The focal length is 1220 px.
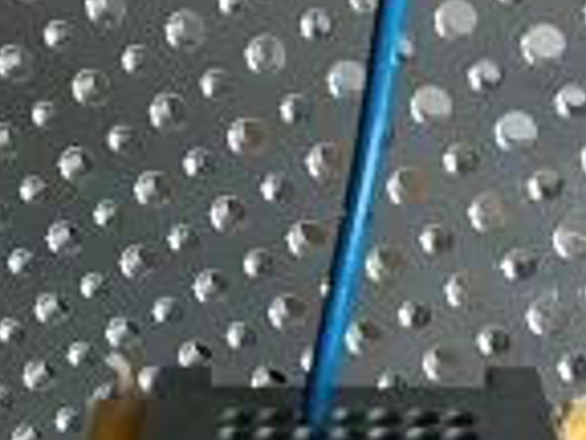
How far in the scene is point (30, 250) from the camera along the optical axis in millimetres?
315

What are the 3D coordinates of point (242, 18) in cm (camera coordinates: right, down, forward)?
(-1.2, -4.6, 28.4)

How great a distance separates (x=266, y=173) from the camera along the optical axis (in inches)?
11.53

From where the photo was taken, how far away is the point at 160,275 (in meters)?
0.308

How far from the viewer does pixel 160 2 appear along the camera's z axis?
0.288 meters

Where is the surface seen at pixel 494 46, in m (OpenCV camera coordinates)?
(0.045, -0.038, 0.271)

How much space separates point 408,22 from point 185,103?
57 mm

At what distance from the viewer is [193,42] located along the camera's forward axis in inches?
11.35

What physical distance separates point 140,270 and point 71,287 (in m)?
0.019

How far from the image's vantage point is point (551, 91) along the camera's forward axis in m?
0.271

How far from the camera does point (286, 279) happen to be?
29.9cm

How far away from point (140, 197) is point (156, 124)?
19 millimetres

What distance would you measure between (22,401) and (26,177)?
6.3cm

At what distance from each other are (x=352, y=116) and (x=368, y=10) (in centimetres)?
2.4

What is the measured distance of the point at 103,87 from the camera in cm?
29.7

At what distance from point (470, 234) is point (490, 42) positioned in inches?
1.75

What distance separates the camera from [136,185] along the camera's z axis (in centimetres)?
30.2

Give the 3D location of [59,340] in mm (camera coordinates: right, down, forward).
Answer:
(-61, 31, 320)
